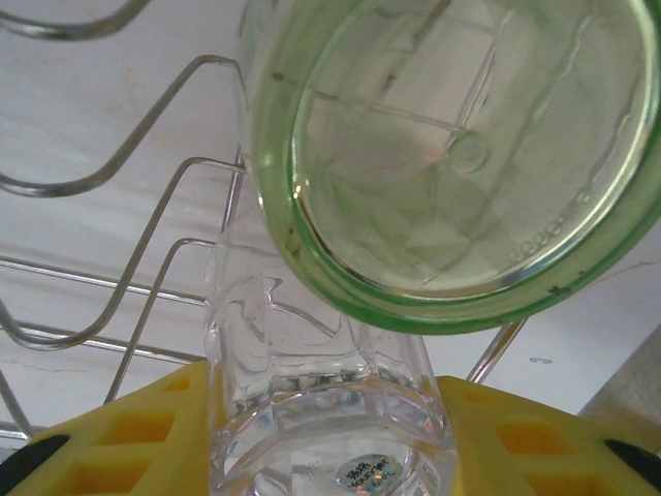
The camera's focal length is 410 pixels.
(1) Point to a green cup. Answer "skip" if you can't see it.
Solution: 454,155
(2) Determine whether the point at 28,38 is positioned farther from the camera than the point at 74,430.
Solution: yes
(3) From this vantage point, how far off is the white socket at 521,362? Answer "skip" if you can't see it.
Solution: skip
